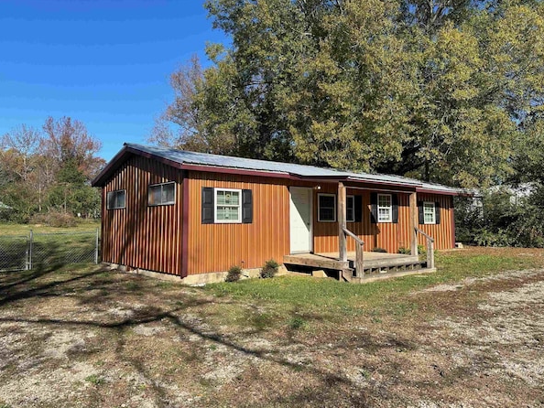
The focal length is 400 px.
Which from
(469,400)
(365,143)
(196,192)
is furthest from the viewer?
(365,143)

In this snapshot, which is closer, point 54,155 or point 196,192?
point 196,192

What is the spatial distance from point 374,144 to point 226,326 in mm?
14423

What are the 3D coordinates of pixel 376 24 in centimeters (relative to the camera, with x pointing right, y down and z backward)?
(479, -823, -1858)

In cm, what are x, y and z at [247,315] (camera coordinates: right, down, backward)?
(-40, 182, -659)

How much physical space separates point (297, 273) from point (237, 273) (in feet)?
6.23

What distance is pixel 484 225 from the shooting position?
20.7 m

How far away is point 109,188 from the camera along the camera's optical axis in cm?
1273

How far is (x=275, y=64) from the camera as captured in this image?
65.7 feet

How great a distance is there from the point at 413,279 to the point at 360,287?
208cm

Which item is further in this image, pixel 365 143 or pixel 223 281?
pixel 365 143

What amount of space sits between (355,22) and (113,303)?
1639 centimetres

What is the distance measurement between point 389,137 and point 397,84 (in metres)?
2.33

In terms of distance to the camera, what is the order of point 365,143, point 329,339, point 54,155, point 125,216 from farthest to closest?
point 54,155 > point 365,143 > point 125,216 > point 329,339

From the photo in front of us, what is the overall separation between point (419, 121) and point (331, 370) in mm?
17254

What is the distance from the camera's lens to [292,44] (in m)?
19.7

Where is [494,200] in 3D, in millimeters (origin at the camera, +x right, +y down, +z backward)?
(10829, -155, -19921)

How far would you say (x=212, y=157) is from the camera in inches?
440

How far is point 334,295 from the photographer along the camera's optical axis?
27.3 feet

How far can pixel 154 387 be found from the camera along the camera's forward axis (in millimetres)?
3851

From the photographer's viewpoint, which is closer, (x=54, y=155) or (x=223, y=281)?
(x=223, y=281)

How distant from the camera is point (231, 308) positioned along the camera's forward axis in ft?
23.0

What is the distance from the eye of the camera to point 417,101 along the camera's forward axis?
18783 millimetres
